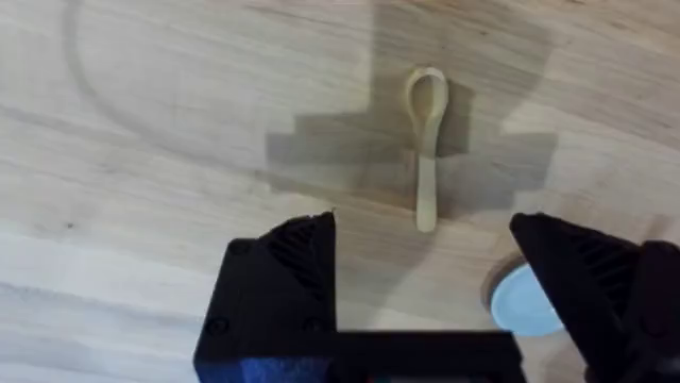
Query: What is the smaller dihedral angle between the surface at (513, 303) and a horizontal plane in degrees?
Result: 11
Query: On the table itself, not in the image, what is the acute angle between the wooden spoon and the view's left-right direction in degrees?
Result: 86
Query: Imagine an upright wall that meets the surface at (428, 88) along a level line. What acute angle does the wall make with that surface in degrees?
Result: 85
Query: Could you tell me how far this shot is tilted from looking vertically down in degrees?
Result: 28
